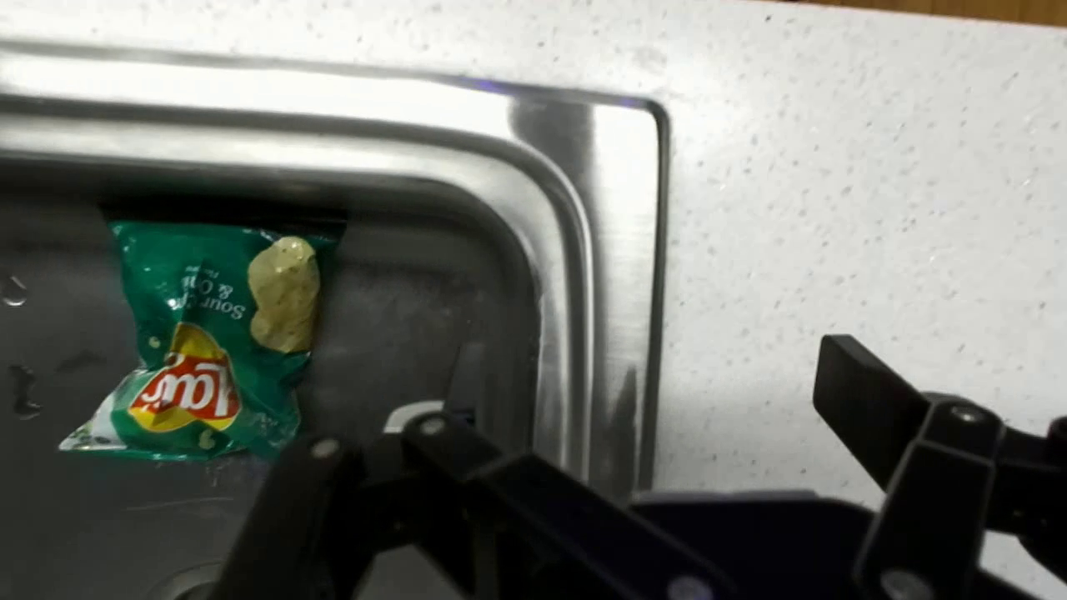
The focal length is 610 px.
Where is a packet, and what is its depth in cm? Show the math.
Position in the image: (220, 280)
Edges: (174, 459), (222, 225)
Size in pixels = sqrt((222 - 174)^2 + (459 - 225)^2) = 239 px
Real size ≈ 12.3 cm
Distance from the camera = focal length * real size / size in pixels = 610 * 12.3 / 239 = 31.4 cm
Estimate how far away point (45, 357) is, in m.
0.357
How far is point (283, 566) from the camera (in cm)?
8.0
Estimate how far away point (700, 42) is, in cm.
24.5
